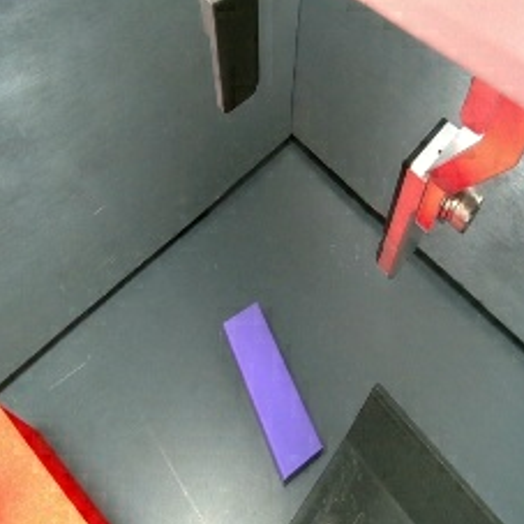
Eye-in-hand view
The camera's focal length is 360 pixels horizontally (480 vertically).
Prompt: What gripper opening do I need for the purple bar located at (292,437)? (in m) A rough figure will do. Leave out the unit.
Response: 0.03

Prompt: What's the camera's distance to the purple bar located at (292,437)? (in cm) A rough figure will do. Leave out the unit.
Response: 25

